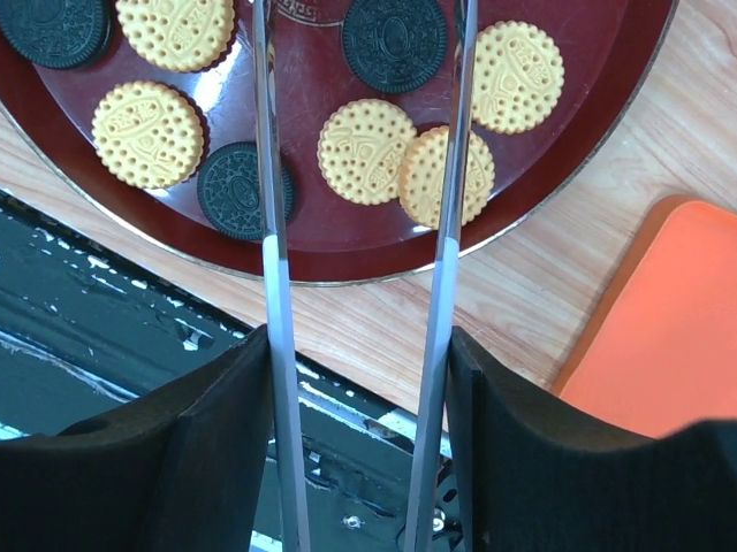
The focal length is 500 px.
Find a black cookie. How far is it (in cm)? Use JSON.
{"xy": [394, 29], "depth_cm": 21.3}
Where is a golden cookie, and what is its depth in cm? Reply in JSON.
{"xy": [146, 125], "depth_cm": 22.1}
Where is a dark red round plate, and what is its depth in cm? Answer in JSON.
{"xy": [354, 242], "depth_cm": 25.3}
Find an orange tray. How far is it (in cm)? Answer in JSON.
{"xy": [726, 336], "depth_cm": 28.4}
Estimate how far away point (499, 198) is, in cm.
24.5
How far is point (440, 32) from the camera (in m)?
0.216
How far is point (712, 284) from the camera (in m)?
0.272
